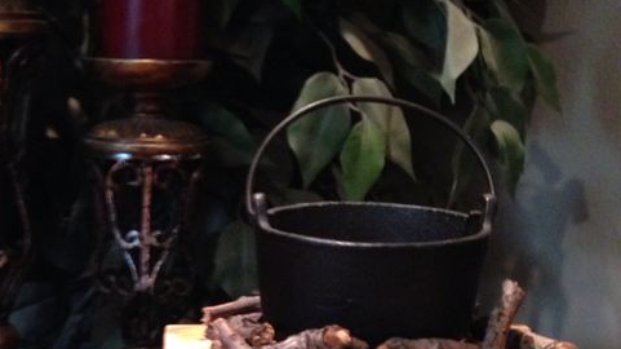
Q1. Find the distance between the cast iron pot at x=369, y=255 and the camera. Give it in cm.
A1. 65

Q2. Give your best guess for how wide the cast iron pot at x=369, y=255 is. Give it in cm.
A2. 9

